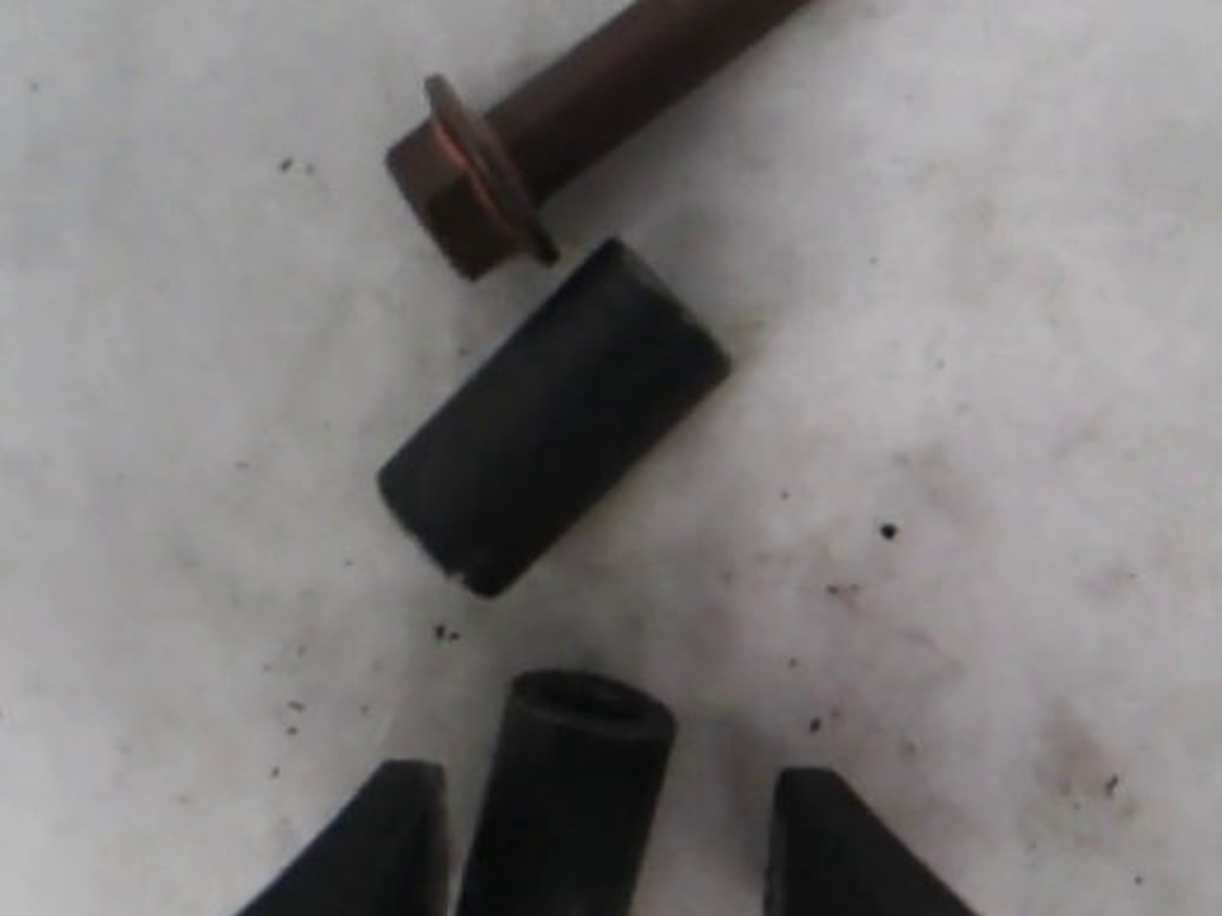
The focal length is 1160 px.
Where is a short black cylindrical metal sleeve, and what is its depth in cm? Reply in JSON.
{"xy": [587, 742], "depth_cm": 11.3}
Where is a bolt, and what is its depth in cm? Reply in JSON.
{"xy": [476, 175], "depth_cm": 10.7}
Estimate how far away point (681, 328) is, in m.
0.107
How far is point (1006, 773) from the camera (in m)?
0.125
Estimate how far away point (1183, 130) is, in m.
0.114
